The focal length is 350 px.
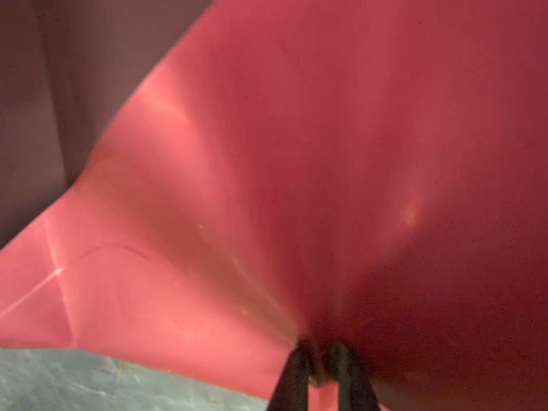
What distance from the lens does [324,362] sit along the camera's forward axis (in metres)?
0.103

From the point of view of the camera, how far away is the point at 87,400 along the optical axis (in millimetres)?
184

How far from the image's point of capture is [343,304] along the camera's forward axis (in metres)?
0.102

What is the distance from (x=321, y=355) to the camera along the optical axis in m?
0.104

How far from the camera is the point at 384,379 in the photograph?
0.335ft

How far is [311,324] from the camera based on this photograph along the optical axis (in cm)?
10.9

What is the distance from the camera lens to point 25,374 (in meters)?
0.206

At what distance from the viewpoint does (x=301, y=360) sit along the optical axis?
3.49 inches

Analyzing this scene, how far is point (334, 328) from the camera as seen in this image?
0.347 ft

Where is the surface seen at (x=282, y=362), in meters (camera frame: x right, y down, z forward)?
(0.004, 0.048, 0.121)

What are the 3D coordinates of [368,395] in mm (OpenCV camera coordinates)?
(20, 37, 75)
